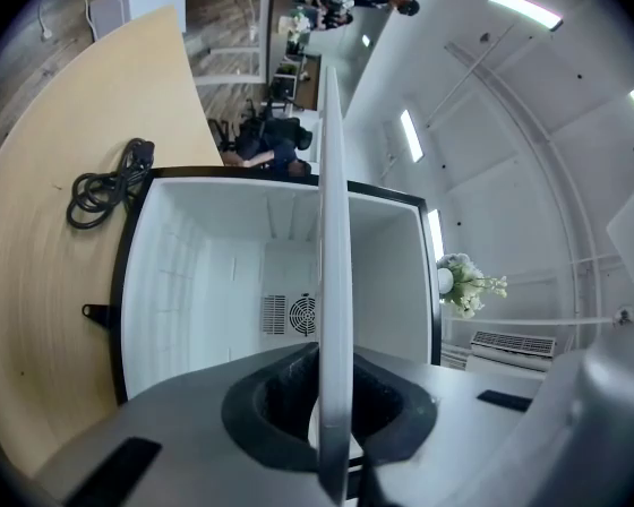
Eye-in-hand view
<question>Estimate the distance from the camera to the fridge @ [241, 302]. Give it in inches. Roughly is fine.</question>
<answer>14 inches</answer>
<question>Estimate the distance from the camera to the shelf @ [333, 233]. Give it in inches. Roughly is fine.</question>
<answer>4 inches</answer>
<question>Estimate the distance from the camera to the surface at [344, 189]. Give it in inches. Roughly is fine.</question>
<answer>4 inches</answer>
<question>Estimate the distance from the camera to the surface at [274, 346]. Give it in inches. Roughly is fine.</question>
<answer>14 inches</answer>
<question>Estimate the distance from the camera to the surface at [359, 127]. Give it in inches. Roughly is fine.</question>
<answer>155 inches</answer>
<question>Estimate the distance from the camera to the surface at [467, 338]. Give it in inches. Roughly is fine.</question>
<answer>67 inches</answer>
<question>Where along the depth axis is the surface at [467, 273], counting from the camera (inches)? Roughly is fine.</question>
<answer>16 inches</answer>
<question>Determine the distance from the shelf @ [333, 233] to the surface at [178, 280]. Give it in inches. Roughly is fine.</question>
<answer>12 inches</answer>
